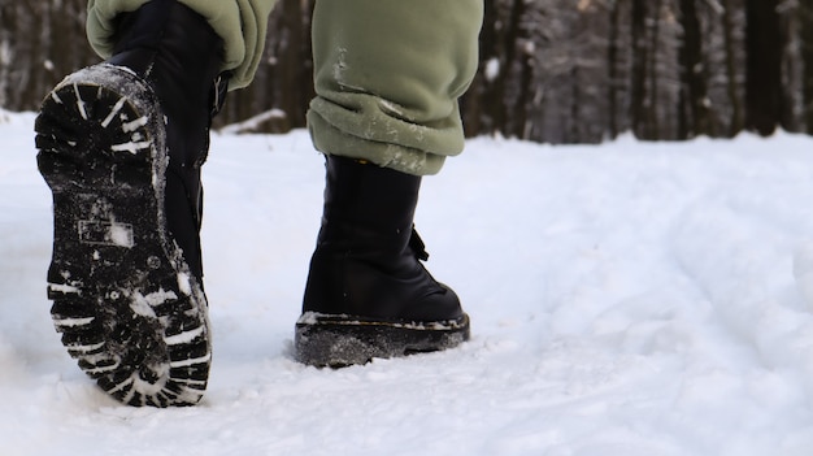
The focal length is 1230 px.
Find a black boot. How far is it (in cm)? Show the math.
Position in the image: (373, 276)
Edge pixels: (362, 164), (381, 356)
Apparent size = sqrt((381 - 362)**2 + (356 - 164)**2) = 193 px
True size ~ 19.0 cm
Depth = focal length * true size / apparent size = 1230 * 19.0 / 193 = 121.1 cm
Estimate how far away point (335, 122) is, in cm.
115.0
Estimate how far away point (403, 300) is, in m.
1.238
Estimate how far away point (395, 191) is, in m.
1.195
